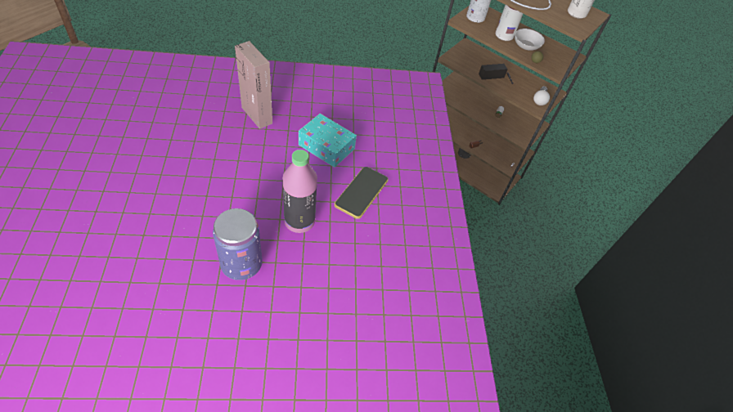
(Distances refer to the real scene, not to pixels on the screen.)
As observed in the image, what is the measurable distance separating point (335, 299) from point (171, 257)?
0.339 meters

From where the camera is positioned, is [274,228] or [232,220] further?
[274,228]

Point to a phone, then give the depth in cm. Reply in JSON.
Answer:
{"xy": [361, 192], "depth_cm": 116.0}

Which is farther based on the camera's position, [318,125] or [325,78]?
[325,78]

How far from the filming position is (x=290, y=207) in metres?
1.021

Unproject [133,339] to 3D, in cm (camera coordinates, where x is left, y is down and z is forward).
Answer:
(41.7, 24.0, 91.0)

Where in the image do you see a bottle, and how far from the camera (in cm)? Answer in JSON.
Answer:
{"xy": [299, 194], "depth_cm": 97.9}

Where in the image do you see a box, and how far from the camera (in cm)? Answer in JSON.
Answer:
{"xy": [326, 140], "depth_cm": 119.1}

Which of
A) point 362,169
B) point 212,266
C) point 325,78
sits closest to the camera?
point 212,266

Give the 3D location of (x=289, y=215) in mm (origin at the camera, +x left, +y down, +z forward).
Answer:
(159, 19, 1046)

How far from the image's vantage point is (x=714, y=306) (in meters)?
1.404

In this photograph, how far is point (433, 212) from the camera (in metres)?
1.158

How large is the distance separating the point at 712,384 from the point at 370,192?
1105 mm

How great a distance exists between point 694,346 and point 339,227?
3.712ft

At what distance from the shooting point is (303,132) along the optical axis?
1.199m

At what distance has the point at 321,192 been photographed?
1158 millimetres

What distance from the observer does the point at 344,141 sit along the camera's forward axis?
47.02 inches

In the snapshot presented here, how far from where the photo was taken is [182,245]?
103.6 centimetres

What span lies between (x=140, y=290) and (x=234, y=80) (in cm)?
63.4

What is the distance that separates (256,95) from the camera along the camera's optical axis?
1173mm
